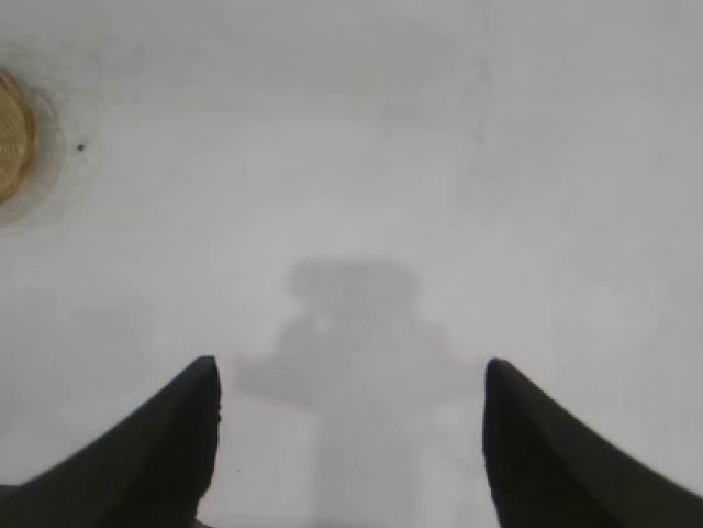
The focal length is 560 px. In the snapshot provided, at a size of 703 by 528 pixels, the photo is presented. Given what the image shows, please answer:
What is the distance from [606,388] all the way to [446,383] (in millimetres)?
112

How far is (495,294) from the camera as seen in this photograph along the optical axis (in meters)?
0.401

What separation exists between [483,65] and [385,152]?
0.097m

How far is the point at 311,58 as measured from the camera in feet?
1.353

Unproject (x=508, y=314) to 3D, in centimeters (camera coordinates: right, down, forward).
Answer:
(10.8, 4.4, 40.0)

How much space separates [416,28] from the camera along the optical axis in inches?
16.39

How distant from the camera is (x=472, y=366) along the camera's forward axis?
39.6cm

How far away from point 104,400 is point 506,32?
0.387 m

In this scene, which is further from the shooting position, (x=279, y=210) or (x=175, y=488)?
(x=279, y=210)

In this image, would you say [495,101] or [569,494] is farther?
[495,101]

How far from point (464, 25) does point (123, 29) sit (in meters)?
0.248

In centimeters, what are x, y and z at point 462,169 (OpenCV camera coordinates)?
(7.8, -6.0, 40.8)

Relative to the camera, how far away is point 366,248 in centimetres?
40.1

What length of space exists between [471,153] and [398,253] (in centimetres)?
9.1

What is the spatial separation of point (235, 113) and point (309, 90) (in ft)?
0.183

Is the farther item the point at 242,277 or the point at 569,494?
the point at 242,277

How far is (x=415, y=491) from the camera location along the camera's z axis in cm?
38.7

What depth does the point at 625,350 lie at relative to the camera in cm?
40.0

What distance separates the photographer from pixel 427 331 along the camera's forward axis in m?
0.397

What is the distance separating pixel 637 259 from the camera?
40.6cm

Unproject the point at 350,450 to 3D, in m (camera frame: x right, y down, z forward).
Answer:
(-0.003, 0.136, 0.388)
